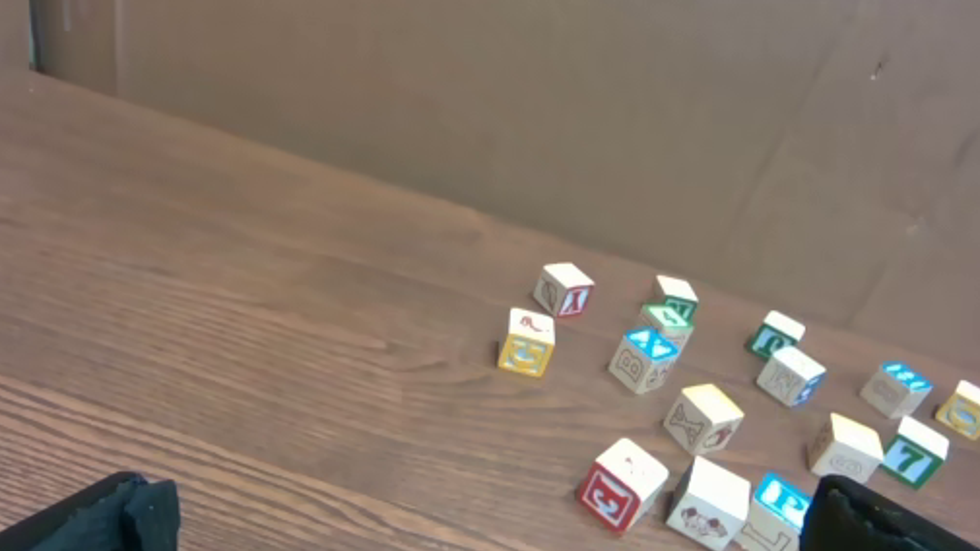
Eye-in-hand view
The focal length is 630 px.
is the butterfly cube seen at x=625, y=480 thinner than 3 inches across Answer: yes
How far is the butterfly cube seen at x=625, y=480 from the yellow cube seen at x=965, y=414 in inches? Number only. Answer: 14.4
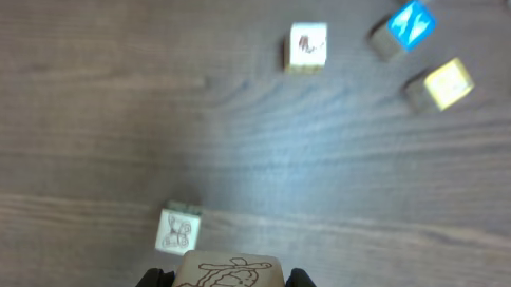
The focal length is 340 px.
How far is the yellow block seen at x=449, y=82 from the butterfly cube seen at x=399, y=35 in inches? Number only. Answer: 2.3
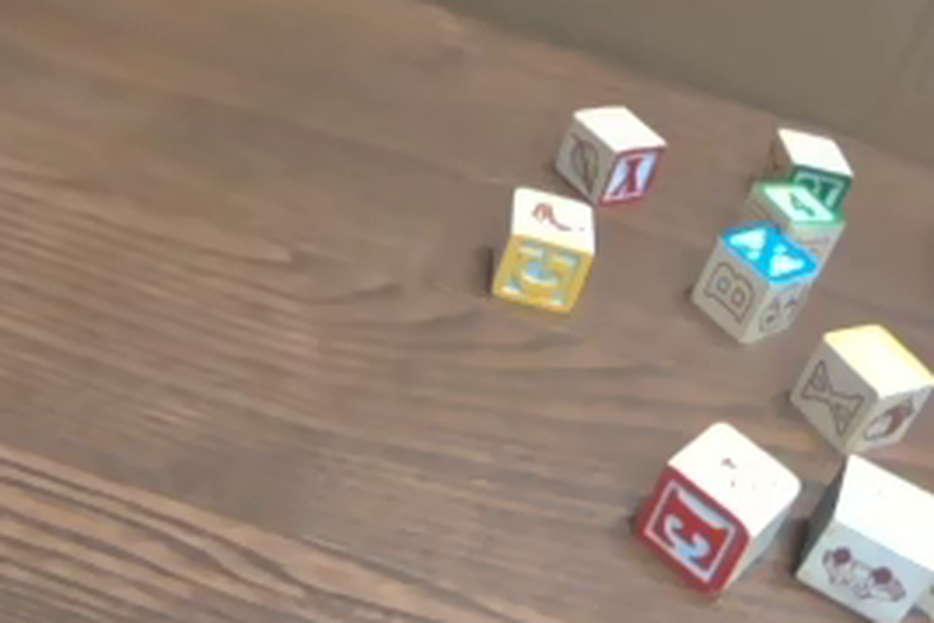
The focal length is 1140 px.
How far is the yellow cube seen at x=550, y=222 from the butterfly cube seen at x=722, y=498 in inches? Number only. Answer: 5.1
